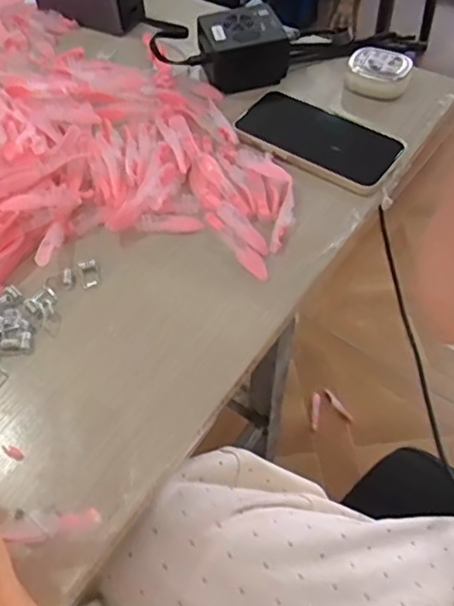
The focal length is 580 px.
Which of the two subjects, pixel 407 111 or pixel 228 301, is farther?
pixel 407 111

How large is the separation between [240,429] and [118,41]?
58.6cm

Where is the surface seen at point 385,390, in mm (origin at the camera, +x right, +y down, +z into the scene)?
(319, 175, 1188)

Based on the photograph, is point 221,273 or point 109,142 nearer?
point 221,273

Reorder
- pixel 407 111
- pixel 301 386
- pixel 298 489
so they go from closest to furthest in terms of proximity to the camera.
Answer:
pixel 298 489, pixel 407 111, pixel 301 386

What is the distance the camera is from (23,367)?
0.396 metres

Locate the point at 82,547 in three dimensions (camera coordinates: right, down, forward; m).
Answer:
(-0.082, 0.139, 0.333)

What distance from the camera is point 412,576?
1.401 feet

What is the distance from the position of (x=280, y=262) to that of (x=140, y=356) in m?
0.129

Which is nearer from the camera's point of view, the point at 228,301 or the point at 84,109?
the point at 228,301

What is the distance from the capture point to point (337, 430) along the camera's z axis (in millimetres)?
1115

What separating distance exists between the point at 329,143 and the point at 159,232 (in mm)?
203

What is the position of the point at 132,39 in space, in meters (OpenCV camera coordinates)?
(-0.104, -0.292, 0.626)

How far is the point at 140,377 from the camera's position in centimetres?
38.8

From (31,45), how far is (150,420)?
1.516ft

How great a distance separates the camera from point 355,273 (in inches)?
50.45

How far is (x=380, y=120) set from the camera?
55.4cm

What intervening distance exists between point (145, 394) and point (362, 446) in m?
0.854

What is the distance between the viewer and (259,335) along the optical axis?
1.350 feet

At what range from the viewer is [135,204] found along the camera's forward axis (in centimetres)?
45.8

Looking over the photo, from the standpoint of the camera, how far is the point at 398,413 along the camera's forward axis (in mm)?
1166

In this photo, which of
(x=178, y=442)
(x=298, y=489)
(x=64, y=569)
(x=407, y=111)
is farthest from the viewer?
(x=407, y=111)

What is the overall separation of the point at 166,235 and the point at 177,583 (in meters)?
0.249
